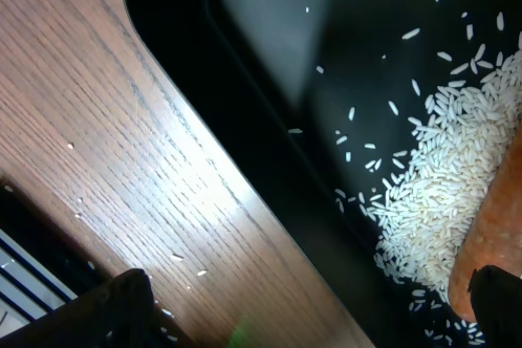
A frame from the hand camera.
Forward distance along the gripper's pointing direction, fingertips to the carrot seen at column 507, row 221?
1.9 inches
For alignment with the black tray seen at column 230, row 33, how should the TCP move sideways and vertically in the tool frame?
1.3 inches left / 2.3 inches up
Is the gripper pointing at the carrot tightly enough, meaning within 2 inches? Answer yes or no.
no
